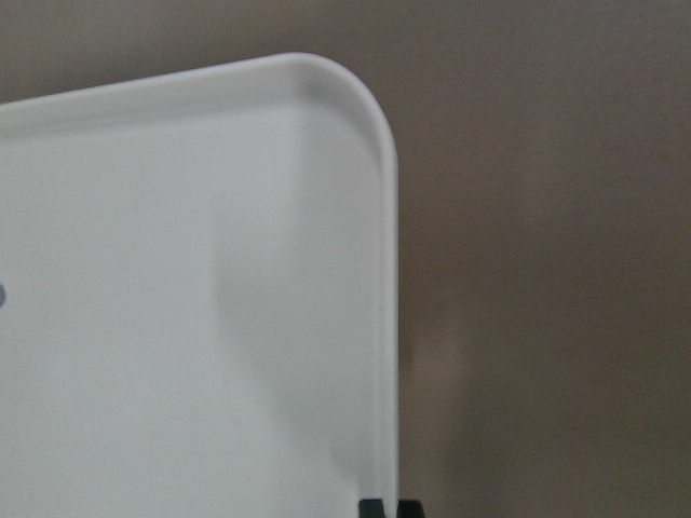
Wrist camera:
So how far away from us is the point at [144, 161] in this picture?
Relative to the camera, the point at [144, 161] sits at a depth of 8.4 inches.
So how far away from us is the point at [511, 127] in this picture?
Relative to the camera, the point at [511, 127] sits at a depth of 7.6 inches.
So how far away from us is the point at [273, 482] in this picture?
Relative to the camera, the point at [273, 482] sits at a depth of 7.4 inches.
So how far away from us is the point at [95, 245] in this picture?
Relative to the camera, the point at [95, 245] sits at a depth of 8.6 inches.
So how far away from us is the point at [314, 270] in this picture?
Relative to the camera, the point at [314, 270] sits at a depth of 7.5 inches.
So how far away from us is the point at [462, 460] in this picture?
Relative to the camera, the point at [462, 460] sits at a depth of 8.5 inches.
